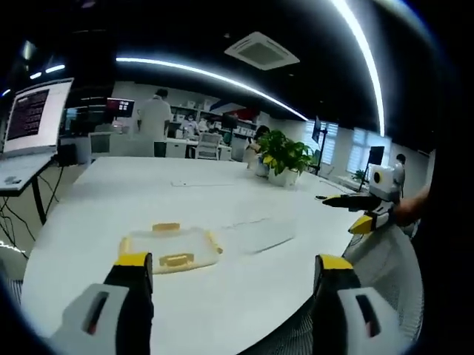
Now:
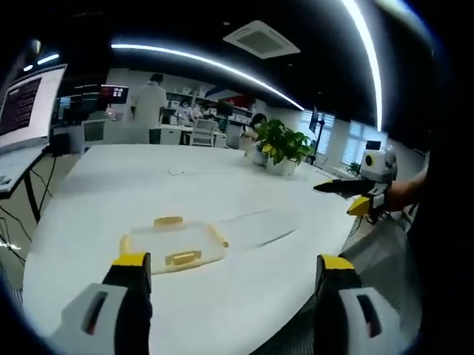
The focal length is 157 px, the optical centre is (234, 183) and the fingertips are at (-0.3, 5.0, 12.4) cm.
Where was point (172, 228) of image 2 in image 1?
[170, 233]
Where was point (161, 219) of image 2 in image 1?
[160, 225]
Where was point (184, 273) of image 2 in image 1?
[177, 274]
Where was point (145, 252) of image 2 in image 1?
[146, 252]
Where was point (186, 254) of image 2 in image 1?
[179, 257]
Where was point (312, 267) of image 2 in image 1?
[310, 273]
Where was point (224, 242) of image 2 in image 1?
[218, 248]
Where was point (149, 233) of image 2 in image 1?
[148, 237]
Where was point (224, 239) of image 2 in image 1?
[218, 245]
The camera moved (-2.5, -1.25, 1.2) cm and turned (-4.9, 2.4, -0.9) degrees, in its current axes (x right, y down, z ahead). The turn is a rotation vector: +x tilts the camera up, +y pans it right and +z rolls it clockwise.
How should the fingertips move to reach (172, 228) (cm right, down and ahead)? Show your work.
Match in image 1: (170, 233)
Lens distortion: too large to triangulate
Depth ≈ 30.5 cm
Right of the camera ≈ -13.1 cm
Down from the camera ≈ 9.4 cm
Offset = (right, down, depth) - fingertips = (-13.1, 9.4, 30.5) - (-0.3, 5.0, 12.4) = (-12.8, 4.4, 18.1) cm
Would closing now pinch that exact spot? no
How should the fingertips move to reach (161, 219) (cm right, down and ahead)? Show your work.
Match in image 1: (160, 225)
Lens distortion: too large to triangulate
Depth ≈ 27.2 cm
Right of the camera ≈ -14.0 cm
Down from the camera ≈ 6.8 cm
Offset = (right, down, depth) - fingertips = (-14.0, 6.8, 27.2) - (-0.3, 5.0, 12.4) = (-13.7, 1.8, 14.8) cm
Would closing now pinch that exact spot? no
